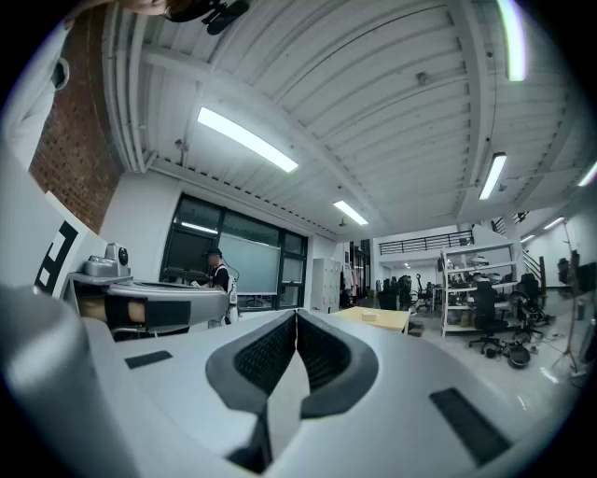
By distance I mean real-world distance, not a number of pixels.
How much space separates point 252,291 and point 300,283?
1506mm

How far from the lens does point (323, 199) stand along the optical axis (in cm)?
287.4

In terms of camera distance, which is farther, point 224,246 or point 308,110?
point 224,246

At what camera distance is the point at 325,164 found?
5.551 feet

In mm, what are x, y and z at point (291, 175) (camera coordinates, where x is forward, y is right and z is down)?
(2235, -106, -1091)

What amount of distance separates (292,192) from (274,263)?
1.845 meters

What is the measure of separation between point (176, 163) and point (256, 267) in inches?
106.42

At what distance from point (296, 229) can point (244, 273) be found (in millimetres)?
1805

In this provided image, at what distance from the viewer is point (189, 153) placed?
66.64 inches

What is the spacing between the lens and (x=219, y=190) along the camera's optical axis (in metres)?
2.431

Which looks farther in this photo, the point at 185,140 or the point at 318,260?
the point at 318,260

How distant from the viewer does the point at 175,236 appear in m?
2.173

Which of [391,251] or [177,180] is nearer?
[177,180]

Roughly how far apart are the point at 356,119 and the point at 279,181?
1.592 meters

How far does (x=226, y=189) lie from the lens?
251.6 cm

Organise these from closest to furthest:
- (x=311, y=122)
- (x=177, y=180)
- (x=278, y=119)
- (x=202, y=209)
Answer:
(x=278, y=119)
(x=311, y=122)
(x=177, y=180)
(x=202, y=209)

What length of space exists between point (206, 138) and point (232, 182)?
103.0 centimetres

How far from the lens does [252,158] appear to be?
1895 mm

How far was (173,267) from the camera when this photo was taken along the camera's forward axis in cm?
208.2

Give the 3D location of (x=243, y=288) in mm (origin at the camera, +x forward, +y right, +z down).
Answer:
(2965, -1206, 1087)

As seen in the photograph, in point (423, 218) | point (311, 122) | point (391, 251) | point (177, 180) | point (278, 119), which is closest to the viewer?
point (278, 119)

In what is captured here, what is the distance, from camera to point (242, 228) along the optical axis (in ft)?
10.364

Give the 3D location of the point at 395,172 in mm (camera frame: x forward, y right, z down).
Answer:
(1828, 1515, -1063)
